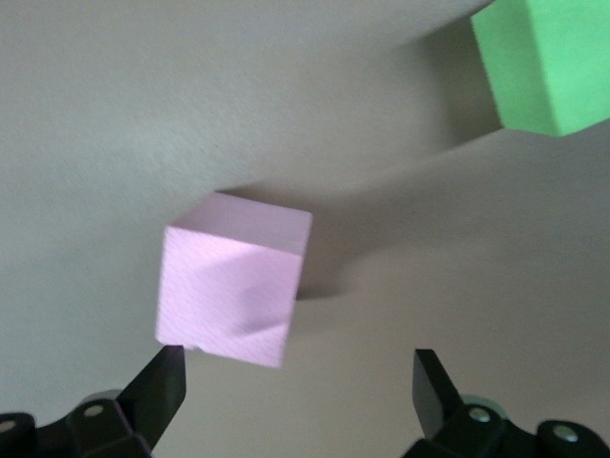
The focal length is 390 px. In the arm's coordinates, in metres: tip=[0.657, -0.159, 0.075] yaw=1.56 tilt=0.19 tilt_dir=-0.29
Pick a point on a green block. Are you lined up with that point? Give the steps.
Green block: at (562, 56)
Spot straight below the gripper: (314, 288)
Offset right in the image ≈ 0.100 m
Offset up in the image ≈ 0.123 m
Image right, in the arm's axes = (cos(yaw), sin(yaw)) = (cos(1.56), sin(1.56)) = (0.011, 1.000)
Image up, in the arm's axes = (-sin(yaw), cos(yaw)) = (-1.000, 0.011)
Move = offset right × image right + offset up × image up = 0.100 × (0.011, 1.000) + 0.123 × (-1.000, 0.011) = (-0.122, 0.101) m
Goal = tip + move = (0.657, -0.159) + (-0.122, 0.101) = (0.535, -0.058) m
Length of the move = √((-0.122)² + 0.101²) = 0.158 m
Lined up (within 0.02 m)? 0.158 ≥ 0.02, so no
